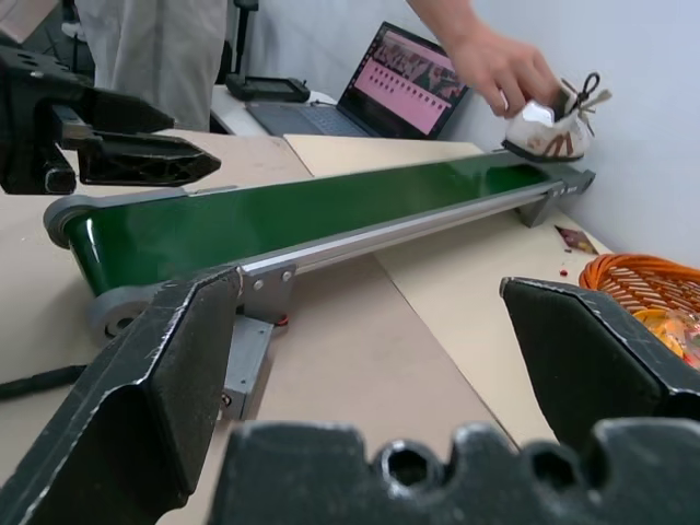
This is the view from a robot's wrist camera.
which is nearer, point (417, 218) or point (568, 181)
point (417, 218)
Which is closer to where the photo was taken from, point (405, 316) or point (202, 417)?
point (202, 417)
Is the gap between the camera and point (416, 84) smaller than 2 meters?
yes
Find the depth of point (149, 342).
roughly 0.063 meters
